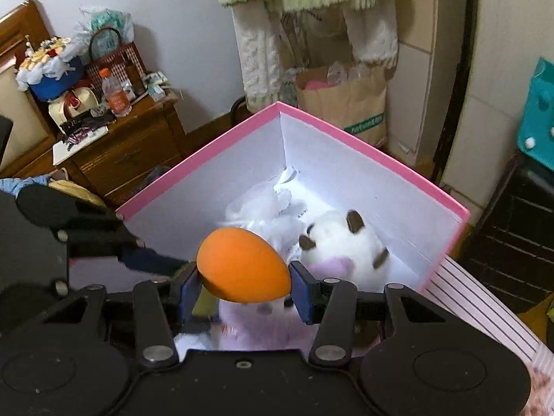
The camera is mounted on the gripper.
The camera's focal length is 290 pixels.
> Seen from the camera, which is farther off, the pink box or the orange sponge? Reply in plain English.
The pink box lies farther out.
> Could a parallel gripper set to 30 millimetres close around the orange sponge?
no
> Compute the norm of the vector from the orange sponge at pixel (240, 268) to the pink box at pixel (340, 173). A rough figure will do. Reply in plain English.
About 160 millimetres apart.
